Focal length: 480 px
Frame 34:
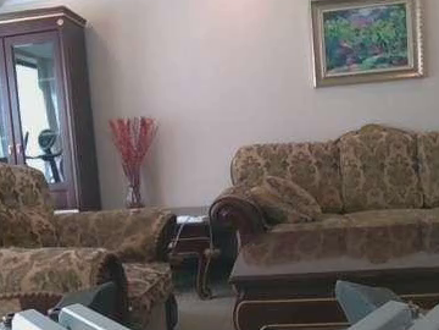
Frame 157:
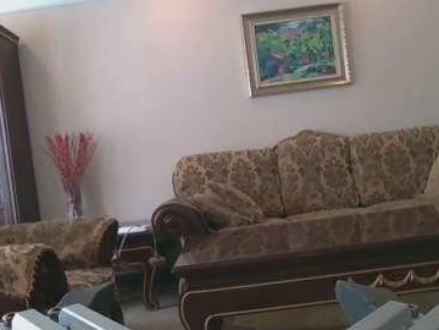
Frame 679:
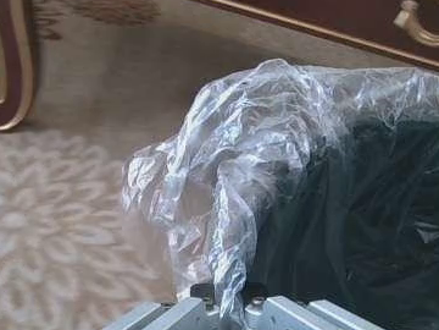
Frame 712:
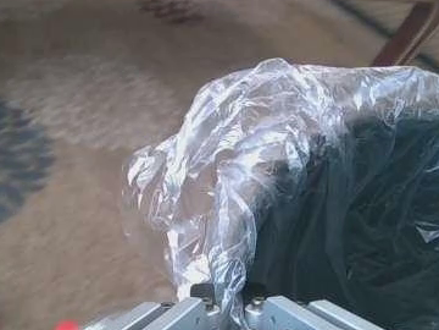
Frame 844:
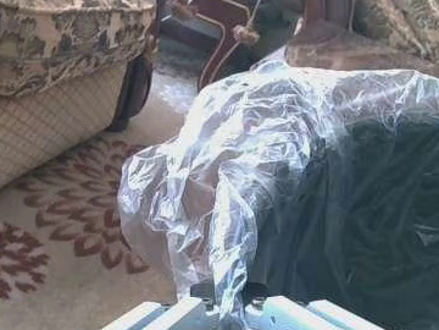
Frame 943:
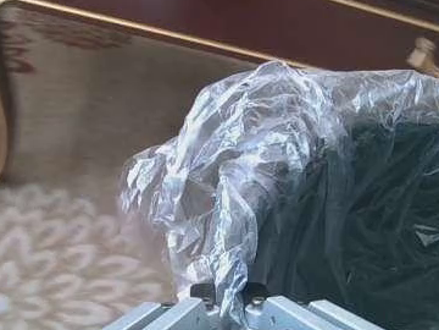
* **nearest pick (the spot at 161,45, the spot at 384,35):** The spot at 384,35.
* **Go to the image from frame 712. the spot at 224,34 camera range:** 1.4 meters.
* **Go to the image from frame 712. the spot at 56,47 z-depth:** 1.1 meters.
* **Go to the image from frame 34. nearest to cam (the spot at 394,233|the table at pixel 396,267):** The table at pixel 396,267.
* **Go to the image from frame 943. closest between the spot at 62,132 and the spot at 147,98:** The spot at 62,132.
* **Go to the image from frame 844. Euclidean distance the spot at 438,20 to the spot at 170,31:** 1.4 meters.
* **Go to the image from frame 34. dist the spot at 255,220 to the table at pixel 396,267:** 1.3 meters.
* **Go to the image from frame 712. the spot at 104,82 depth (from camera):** 1.0 meters.
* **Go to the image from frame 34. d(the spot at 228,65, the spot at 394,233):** 2.0 meters.
